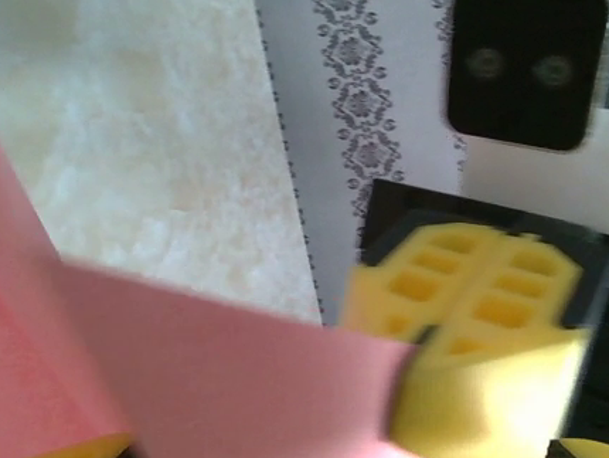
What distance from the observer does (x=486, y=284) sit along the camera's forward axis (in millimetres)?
117

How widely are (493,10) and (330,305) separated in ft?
1.95

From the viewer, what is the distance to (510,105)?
0.15 m

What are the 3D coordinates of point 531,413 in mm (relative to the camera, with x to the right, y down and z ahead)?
(42, 34, 99)

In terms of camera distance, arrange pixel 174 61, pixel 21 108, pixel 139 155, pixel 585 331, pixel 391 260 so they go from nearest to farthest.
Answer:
pixel 585 331
pixel 391 260
pixel 21 108
pixel 139 155
pixel 174 61

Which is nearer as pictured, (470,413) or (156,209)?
(470,413)

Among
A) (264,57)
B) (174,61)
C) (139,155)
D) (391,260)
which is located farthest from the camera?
(264,57)

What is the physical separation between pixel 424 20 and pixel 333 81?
0.12 m

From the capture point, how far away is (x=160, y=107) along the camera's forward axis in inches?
15.90

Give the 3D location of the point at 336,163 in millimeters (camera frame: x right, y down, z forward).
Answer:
(39, -77, 674)

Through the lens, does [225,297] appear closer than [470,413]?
No

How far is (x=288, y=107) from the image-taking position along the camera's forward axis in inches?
26.71

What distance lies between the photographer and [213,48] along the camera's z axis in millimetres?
487

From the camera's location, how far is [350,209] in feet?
2.23

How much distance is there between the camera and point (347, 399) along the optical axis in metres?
0.09

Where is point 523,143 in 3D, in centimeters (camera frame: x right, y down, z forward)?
(6.1, -2.4, 15.2)

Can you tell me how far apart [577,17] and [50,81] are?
0.891 feet

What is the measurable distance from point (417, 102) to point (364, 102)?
0.06m

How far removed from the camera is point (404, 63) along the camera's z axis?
0.62 metres

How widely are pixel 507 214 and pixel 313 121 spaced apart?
532 mm

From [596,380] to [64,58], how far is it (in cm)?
30.9

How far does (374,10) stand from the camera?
624 millimetres
